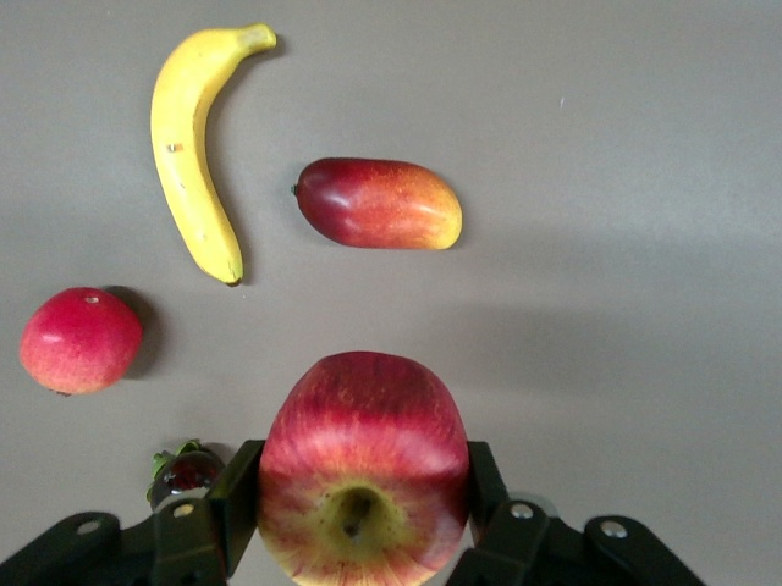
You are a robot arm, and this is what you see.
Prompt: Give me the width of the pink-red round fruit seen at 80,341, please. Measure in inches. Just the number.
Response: 2.9

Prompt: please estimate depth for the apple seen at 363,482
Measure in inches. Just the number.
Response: 5.2

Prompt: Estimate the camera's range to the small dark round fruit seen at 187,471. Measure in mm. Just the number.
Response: 378

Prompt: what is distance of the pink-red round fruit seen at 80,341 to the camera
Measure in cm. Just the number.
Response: 33.3

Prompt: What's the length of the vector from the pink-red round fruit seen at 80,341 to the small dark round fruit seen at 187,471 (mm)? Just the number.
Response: 131

